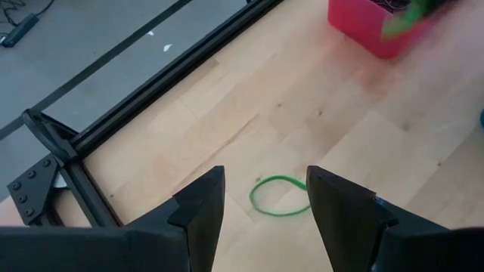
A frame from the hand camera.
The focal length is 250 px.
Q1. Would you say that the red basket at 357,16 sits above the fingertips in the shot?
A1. Yes

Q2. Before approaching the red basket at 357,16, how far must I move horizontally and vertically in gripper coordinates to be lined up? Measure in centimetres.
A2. Right: 12.9 centimetres, up: 9.5 centimetres

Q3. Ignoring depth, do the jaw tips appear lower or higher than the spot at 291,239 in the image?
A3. Higher

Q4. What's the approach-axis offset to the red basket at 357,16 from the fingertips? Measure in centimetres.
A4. 23.7 centimetres

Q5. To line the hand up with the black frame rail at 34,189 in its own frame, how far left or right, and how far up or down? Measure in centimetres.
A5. Left: 25.6 centimetres, down: 9.7 centimetres

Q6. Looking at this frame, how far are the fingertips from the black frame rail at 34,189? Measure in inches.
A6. 12.2 inches

